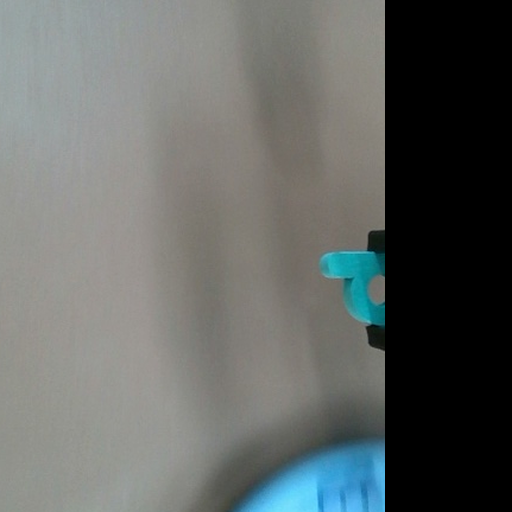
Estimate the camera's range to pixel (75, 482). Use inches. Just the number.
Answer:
8.8
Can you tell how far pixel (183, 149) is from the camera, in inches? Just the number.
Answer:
8.2
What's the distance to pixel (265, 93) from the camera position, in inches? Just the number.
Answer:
8.3
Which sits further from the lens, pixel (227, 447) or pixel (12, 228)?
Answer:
pixel (227, 447)
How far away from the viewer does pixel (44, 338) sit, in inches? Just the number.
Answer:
8.3
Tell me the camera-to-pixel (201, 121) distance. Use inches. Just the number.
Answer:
8.2
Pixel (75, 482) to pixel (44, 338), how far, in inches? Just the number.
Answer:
2.9
